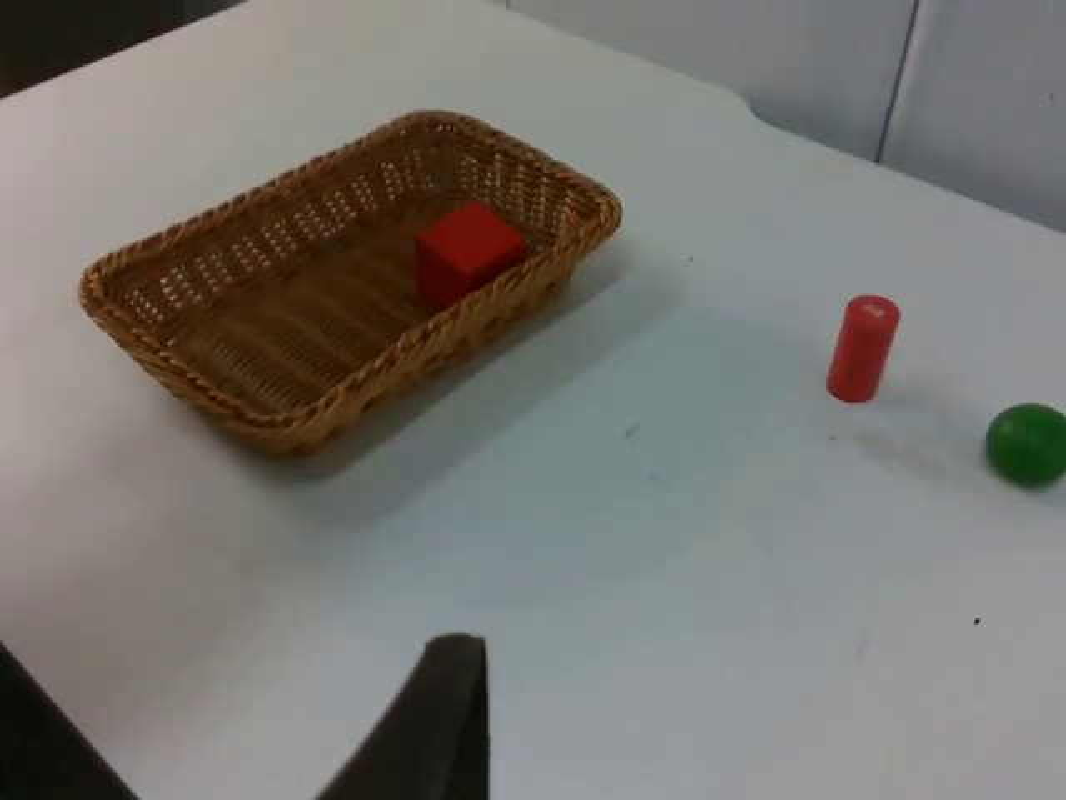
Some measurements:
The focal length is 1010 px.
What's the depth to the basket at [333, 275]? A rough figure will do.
27 inches.
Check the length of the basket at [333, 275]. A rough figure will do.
12 inches.
